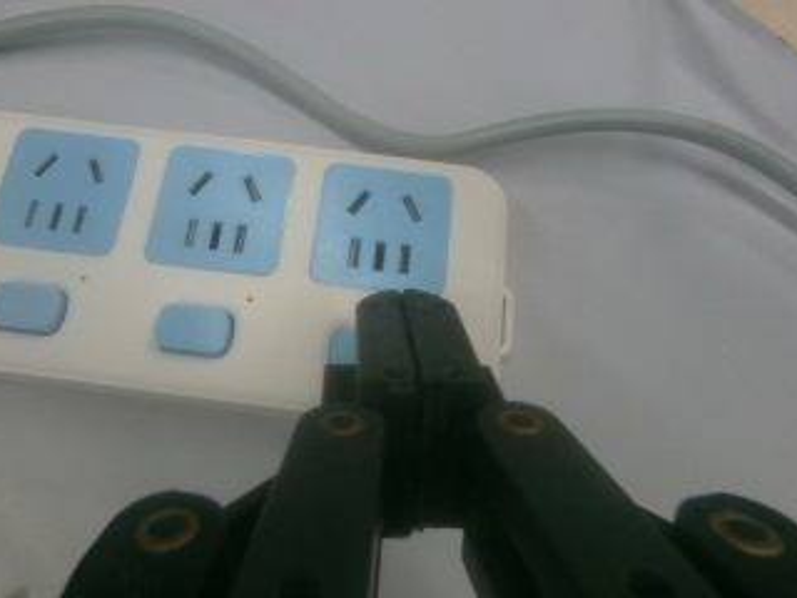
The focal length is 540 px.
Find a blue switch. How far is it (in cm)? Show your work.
Location: (26, 310)
Endpoints: (22, 333), (29, 283)
Size in pixels = sqrt((29 - 22)**2 + (333 - 283)**2) = 50 px
Physical size ~ 1.2 cm
Depth = focal length * physical size / size in pixels = 540 * 1.2 / 50 = 13.0 cm
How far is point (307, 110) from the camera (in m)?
0.18
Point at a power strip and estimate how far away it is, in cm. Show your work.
Location: (153, 262)
Endpoints: (160, 393), (189, 135)
Size in pixels = sqrt((189 - 160)**2 + (393 - 135)**2) = 260 px
Physical size ~ 7.0 cm
Depth = focal length * physical size / size in pixels = 540 * 7.0 / 260 = 14.5 cm
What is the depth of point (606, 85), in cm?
19.2
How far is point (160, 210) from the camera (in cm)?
14.1
